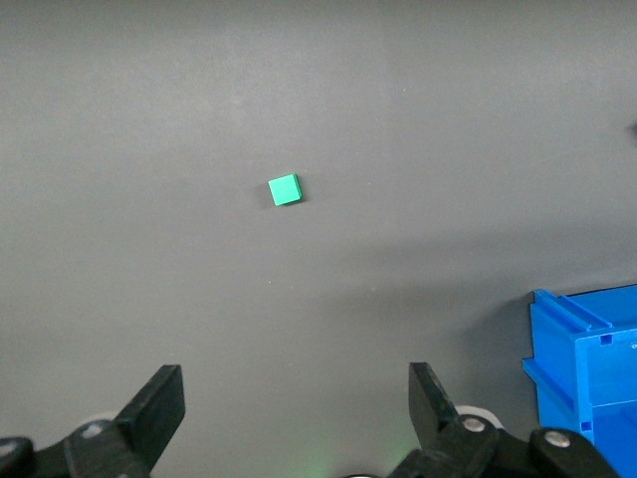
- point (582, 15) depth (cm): 50.7
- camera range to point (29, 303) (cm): 61.4
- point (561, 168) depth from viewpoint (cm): 55.3
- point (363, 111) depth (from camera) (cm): 54.0
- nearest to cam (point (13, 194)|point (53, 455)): point (53, 455)
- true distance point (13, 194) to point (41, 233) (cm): 6.8
